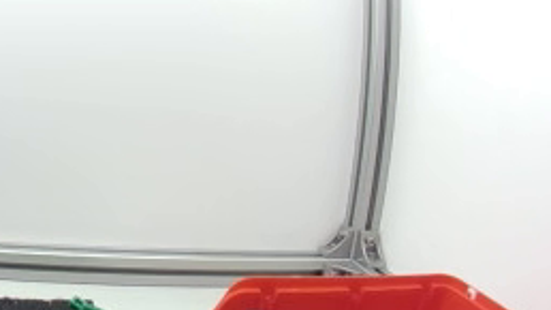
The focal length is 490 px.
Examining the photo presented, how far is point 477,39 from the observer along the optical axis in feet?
1.651

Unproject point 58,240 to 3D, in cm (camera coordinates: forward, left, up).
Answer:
(57.5, 27.7, -11.1)

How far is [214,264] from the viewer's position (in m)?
0.611

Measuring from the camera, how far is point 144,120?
0.595 metres

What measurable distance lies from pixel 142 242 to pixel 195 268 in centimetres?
8.1

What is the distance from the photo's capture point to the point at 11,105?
0.532m

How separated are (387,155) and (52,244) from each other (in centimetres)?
46.8

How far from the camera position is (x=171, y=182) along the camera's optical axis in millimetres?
618

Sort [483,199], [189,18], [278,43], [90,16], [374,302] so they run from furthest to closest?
[278,43] → [189,18] → [90,16] → [483,199] → [374,302]

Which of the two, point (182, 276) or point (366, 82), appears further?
point (366, 82)

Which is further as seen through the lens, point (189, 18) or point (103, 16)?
point (189, 18)

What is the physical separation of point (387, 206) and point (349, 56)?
21.0 centimetres

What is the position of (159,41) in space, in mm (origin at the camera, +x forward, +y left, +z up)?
(588, 140, 143)

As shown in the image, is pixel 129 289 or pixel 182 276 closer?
pixel 129 289

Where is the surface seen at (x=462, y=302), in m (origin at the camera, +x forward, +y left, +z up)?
(0.346, -0.152, -0.105)

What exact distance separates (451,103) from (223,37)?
29.7 cm

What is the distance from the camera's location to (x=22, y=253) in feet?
1.707

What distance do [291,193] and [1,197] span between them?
1.284 ft

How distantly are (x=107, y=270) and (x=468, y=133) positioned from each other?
1.515 feet

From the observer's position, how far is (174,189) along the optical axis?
2.034ft

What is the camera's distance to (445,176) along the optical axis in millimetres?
556

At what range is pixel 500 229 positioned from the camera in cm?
46.1

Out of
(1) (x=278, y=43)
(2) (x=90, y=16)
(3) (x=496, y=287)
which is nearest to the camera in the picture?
(3) (x=496, y=287)
